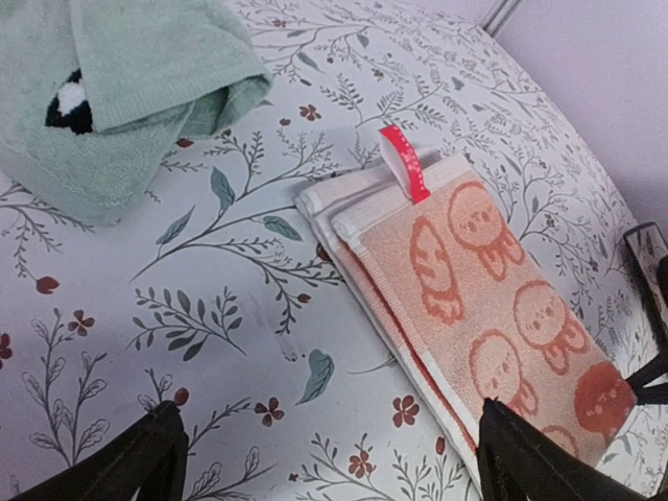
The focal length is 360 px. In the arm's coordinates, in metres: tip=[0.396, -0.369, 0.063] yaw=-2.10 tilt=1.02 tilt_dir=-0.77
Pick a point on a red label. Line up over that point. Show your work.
Red label: at (390, 133)
Going straight down, the gripper lands at: (283, 427)
Error right in the picture ~ 0.041 m
Error up in the picture ~ 0.151 m
Picture right, in the arm's axes = (cos(yaw), sin(yaw)) = (cos(-2.10), sin(-2.10)) = (-0.505, -0.863)
Picture up, in the arm's axes = (-sin(yaw), cos(yaw)) = (0.863, -0.505)
Move = error right * picture right + error up * picture up = 0.041 * (-0.505, -0.863) + 0.151 * (0.863, -0.505) = (0.110, -0.112) m
Target = tip + move = (0.396, -0.369) + (0.110, -0.112) = (0.506, -0.481) m
Distance to move = sqrt(0.110**2 + (-0.112)**2) = 0.157 m
Lined up to begin with (within 0.02 m)? 0.157 >= 0.02, so no
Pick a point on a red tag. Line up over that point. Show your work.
Red tag: at (400, 156)
Going straight down, the gripper lands at: (283, 427)
Error right in the picture ~ 0.047 m
Error up in the picture ~ 0.138 m
Picture right, in the arm's axes = (cos(yaw), sin(yaw)) = (cos(-2.10), sin(-2.10)) = (-0.505, -0.863)
Picture up, in the arm's axes = (-sin(yaw), cos(yaw)) = (0.863, -0.505)
Move = error right * picture right + error up * picture up = 0.047 * (-0.505, -0.863) + 0.138 * (0.863, -0.505) = (0.095, -0.110) m
Target = tip + move = (0.396, -0.369) + (0.095, -0.110) = (0.491, -0.479) m
Distance to move = sqrt(0.095**2 + (-0.110)**2) = 0.145 m
Lined up to begin with (within 0.02 m)? 0.145 >= 0.02, so no
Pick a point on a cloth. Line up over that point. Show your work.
Cloth: at (470, 315)
Going straight down, the gripper lands at: (283, 427)
Error right in the picture ~ 0.100 m
Error up in the picture ~ 0.059 m
Picture right, in the arm's axes = (cos(yaw), sin(yaw)) = (cos(-2.10), sin(-2.10)) = (-0.505, -0.863)
Picture up, in the arm's axes = (-sin(yaw), cos(yaw)) = (0.863, -0.505)
Move = error right * picture right + error up * picture up = 0.100 * (-0.505, -0.863) + 0.059 * (0.863, -0.505) = (0.000, -0.116) m
Target = tip + move = (0.396, -0.369) + (0.000, -0.116) = (0.396, -0.485) m
Distance to move = sqrt(0.000**2 + (-0.116)**2) = 0.116 m
Lined up to begin with (within 0.02 m)? 0.116 >= 0.02, so no
